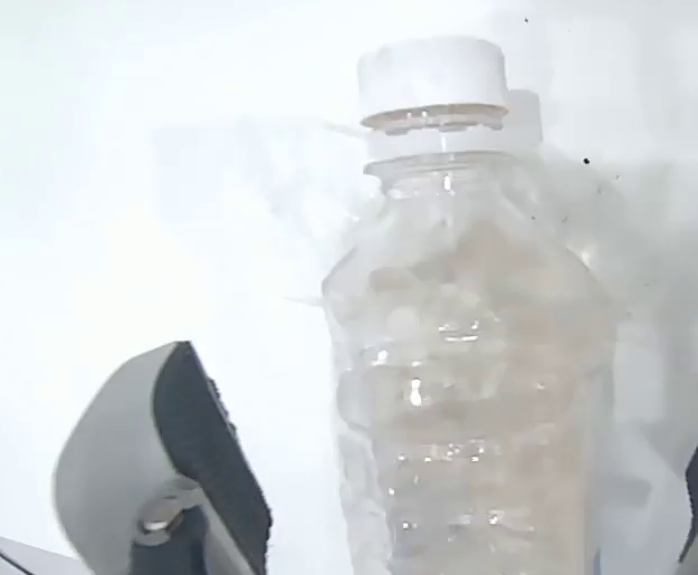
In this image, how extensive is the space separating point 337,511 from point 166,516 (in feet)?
0.352

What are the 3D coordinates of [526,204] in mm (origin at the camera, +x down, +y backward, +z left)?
(-22, -140, -47)

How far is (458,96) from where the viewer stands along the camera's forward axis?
10.5 centimetres

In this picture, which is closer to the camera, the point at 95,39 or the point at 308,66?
the point at 308,66

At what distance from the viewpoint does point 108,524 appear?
0.087 metres

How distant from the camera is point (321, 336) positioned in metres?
0.170

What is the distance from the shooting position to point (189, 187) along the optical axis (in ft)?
0.575

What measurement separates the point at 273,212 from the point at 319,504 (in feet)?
0.322

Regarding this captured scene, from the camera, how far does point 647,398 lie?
137mm

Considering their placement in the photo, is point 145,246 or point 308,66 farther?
point 145,246

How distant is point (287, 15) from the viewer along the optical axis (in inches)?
6.09

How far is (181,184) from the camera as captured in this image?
0.578ft

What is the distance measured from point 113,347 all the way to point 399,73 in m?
0.142

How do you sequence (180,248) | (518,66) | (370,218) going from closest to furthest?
(518,66) → (370,218) → (180,248)

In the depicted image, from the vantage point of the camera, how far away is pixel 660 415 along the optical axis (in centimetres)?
13.6

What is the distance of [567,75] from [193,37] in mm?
102

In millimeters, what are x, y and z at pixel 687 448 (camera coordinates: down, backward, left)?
(46, -135, -97)

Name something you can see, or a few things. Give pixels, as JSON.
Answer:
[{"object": "clear plastic bottle", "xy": [467, 398]}]
